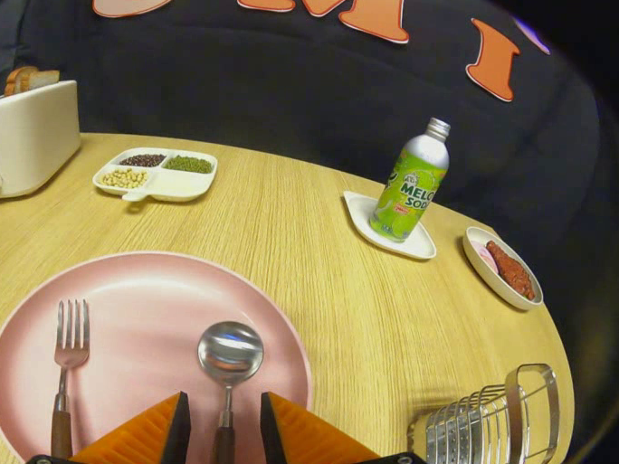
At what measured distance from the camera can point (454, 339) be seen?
10.81 inches

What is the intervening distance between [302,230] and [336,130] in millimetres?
371

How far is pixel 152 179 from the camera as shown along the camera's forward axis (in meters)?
0.325

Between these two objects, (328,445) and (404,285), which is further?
(404,285)

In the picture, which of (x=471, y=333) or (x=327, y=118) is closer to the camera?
(x=471, y=333)

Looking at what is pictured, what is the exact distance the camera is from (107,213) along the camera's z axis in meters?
0.267

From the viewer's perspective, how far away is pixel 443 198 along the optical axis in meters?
0.723

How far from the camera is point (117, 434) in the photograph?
0.223 feet

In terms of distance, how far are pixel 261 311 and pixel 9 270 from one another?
0.231 meters

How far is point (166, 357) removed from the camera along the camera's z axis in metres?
0.155

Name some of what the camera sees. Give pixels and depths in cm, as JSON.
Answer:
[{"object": "draped black cloth wall", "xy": [273, 86], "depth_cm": 54.9}, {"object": "soda bottle", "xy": [412, 181], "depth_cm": 34.1}, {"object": "toaster", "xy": [20, 140], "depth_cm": 20.2}]

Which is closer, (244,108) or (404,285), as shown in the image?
(404,285)

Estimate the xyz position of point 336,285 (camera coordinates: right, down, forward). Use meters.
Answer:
(0.027, 0.057, 0.281)

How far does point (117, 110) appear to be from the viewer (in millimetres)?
557

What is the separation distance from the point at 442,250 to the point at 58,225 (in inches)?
20.06

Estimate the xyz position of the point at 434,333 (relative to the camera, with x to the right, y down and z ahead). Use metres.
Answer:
(0.137, 0.109, 0.272)

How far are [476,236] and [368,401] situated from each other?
44.1cm

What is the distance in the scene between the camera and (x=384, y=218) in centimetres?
38.5
